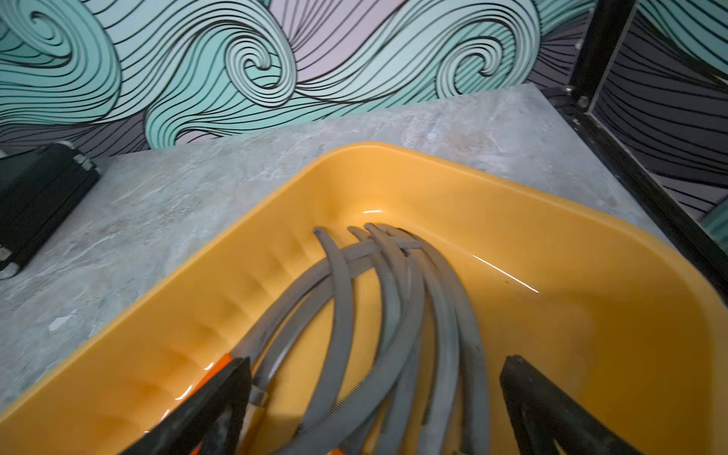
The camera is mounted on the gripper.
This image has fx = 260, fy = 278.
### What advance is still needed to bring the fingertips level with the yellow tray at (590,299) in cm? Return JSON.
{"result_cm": 5.8}

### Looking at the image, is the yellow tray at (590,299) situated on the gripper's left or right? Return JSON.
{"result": "right"}

